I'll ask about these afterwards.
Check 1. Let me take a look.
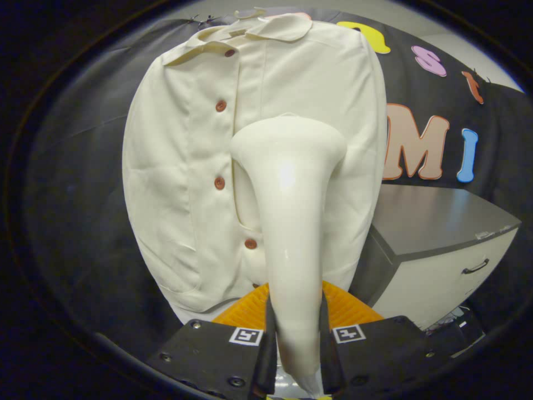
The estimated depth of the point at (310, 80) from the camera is 15.0 centimetres.
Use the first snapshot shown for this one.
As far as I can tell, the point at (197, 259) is 22.7 centimetres from the camera.
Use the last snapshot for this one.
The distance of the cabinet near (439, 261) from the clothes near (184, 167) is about 36.3 centimetres.
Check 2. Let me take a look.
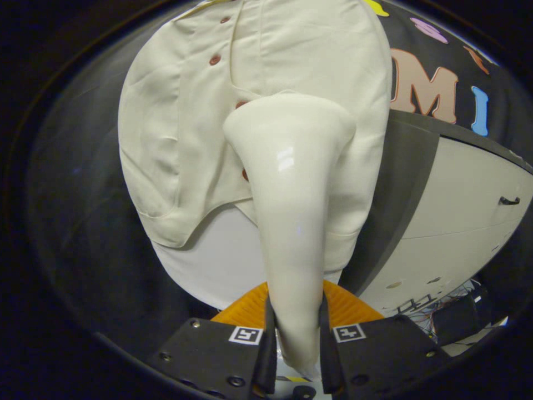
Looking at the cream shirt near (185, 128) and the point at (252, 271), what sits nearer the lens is the cream shirt near (185, 128).
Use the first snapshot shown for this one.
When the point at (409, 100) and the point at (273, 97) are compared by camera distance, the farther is the point at (409, 100).
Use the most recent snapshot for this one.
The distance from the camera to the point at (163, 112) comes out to 16.4 centimetres.
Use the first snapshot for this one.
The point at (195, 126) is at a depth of 18.7 centimetres.
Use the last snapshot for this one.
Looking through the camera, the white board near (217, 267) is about 26.0 centimetres away.
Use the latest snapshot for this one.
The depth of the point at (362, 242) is 23.0 centimetres.
